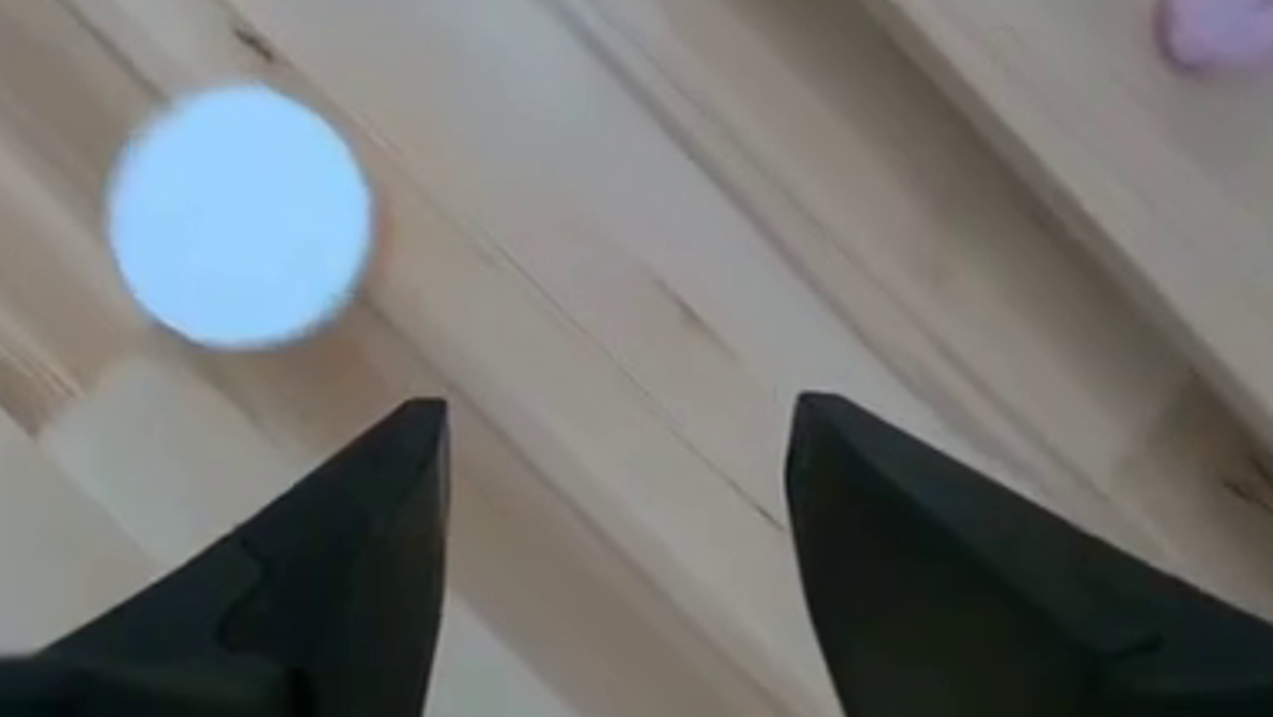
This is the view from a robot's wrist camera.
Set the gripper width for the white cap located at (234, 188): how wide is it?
4 centimeters or so.
